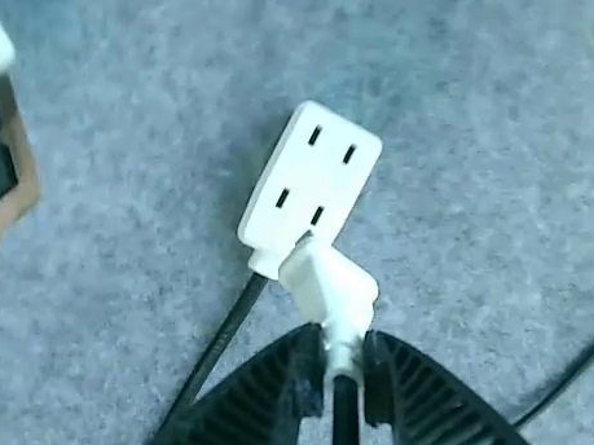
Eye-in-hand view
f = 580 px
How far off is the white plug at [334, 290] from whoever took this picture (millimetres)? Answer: That's 136 millimetres.
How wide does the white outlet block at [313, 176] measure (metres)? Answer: It measures about 0.029 metres.
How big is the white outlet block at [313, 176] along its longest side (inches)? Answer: It comes to about 2.2 inches.
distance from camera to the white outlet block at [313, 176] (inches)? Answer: It's about 7.1 inches away.
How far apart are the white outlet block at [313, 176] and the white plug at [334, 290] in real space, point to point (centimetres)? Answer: Roughly 5.4 centimetres in a straight line.
